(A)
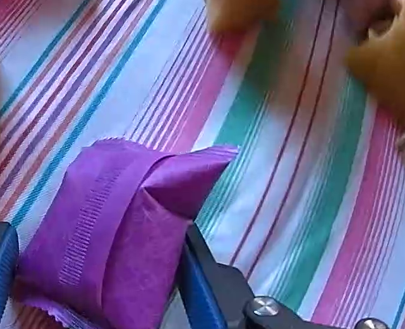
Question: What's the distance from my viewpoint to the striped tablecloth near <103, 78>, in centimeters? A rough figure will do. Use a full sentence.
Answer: Seen from the camera, the striped tablecloth near <103, 78> lies at a depth of 15 centimeters.

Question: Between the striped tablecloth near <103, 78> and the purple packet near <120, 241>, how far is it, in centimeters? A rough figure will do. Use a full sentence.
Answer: The direct distance between the purple packet near <120, 241> and the striped tablecloth near <103, 78> works out to 8 centimeters.

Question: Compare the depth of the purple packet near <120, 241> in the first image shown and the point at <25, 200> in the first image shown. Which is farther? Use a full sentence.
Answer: Looking at the purple packet near <120, 241> in the first image shown and the point at <25, 200> in the first image shown, the one further back is the point at <25, 200> in the first image shown.

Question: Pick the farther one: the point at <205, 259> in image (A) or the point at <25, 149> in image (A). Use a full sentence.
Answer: Depth comparison of the point at <205, 259> in image (A) and the point at <25, 149> in image (A): the farther is the point at <25, 149> in image (A).

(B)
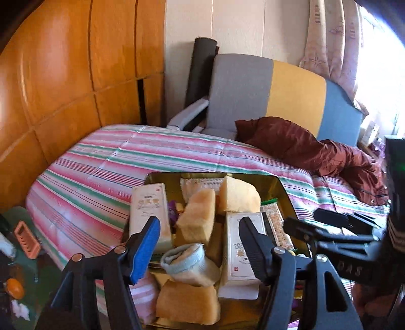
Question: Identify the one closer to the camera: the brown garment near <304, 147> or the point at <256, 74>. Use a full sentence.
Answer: Depth-wise, of the brown garment near <304, 147> and the point at <256, 74>, the nearer is the brown garment near <304, 147>.

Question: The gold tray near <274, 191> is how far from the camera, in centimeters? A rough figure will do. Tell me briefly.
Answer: The gold tray near <274, 191> sits 30 centimeters from the camera.

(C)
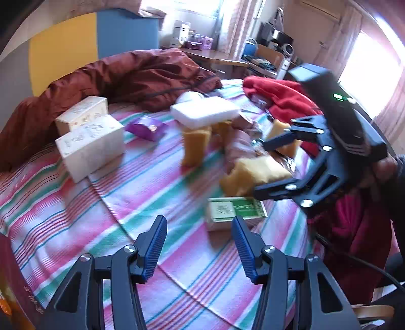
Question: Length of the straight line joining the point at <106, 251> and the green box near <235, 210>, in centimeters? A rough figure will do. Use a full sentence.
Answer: The distance separating the point at <106, 251> and the green box near <235, 210> is roughly 16 centimeters.

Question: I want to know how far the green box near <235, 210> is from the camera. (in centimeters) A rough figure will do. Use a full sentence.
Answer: Seen from the camera, the green box near <235, 210> lies at a depth of 17 centimeters.

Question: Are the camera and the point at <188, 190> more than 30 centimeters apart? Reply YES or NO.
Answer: NO

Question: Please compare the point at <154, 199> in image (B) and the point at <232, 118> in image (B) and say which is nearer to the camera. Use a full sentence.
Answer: The point at <154, 199> in image (B) and the point at <232, 118> in image (B) differ in depth, and the closer of them is the point at <154, 199> in image (B).

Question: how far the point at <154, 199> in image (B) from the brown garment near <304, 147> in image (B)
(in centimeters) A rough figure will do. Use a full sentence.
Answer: The distance from the point at <154, 199> in image (B) to the brown garment near <304, 147> in image (B) is 41 centimeters.

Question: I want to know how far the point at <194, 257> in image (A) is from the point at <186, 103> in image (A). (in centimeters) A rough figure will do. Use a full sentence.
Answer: The distance separating the point at <194, 257> in image (A) and the point at <186, 103> in image (A) is roughly 7 centimeters.

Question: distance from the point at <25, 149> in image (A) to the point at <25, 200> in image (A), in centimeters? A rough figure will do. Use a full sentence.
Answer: In the real scene, the point at <25, 149> in image (A) and the point at <25, 200> in image (A) are separated by 2 centimeters, point to point.

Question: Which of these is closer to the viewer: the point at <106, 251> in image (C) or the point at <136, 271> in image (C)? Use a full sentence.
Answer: Of the two, the point at <106, 251> in image (C) and the point at <136, 271> in image (C), the one nearest the camera is the point at <136, 271> in image (C).

